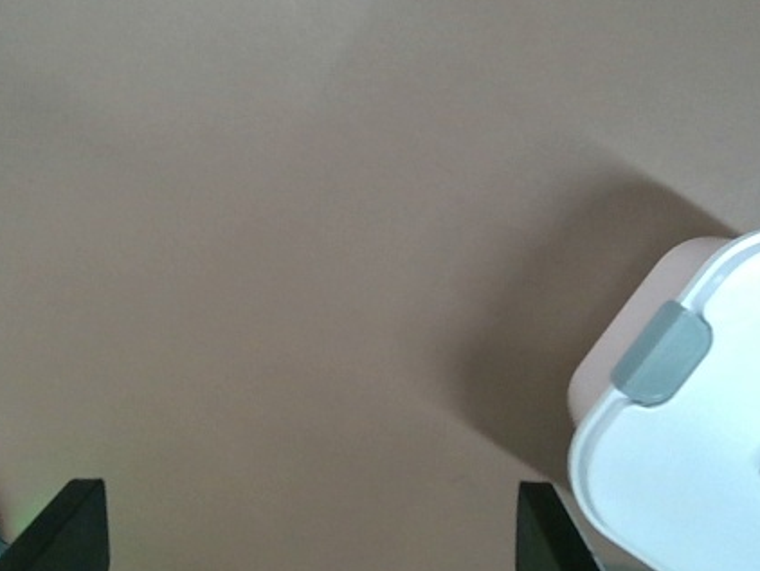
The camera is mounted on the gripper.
end effector to the lid at (x=748, y=454) axial (centimeters)	27
sideways move to the lid at (x=748, y=454) (centimeters; use signs: + is right)	26
